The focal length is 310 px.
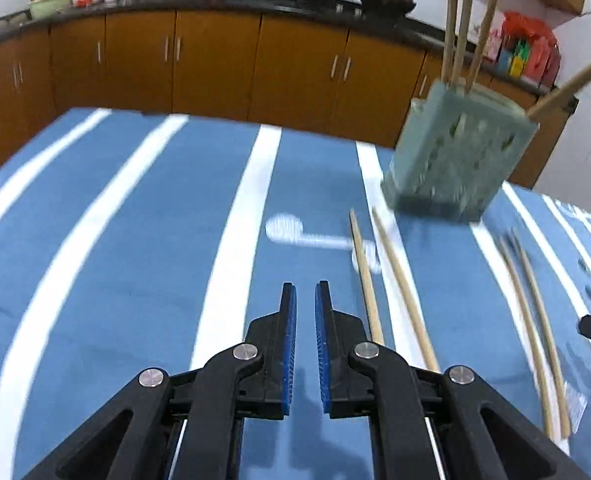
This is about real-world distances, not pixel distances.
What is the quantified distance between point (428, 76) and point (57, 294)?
1.53 metres

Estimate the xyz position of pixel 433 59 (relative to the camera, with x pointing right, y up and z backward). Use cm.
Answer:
(64.0, 82.7, -113.5)

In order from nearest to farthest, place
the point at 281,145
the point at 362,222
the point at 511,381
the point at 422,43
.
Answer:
the point at 511,381
the point at 362,222
the point at 281,145
the point at 422,43

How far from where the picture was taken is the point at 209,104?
4.241 ft

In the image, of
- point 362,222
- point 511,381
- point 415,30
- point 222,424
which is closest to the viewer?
point 222,424

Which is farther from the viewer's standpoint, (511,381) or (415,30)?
(415,30)

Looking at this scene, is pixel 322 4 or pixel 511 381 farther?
pixel 322 4

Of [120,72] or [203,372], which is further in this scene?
[120,72]

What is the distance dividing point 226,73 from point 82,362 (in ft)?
4.38

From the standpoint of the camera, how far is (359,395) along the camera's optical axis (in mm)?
65

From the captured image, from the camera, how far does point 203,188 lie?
281 mm

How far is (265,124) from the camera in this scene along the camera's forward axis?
1.38 metres

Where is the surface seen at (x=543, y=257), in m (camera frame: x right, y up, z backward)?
(0.320, -0.031, -0.301)

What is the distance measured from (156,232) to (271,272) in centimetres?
10.0

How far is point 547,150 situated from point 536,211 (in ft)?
5.59

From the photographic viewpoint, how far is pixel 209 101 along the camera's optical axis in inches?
50.43

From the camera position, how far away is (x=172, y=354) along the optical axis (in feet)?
0.54

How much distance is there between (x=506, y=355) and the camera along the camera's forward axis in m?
0.20

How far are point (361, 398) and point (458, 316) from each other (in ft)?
0.65

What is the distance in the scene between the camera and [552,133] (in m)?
1.34

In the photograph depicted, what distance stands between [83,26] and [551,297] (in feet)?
5.92

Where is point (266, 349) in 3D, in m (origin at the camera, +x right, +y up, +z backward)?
(-0.008, -0.031, -0.081)

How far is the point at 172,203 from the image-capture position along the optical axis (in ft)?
0.85
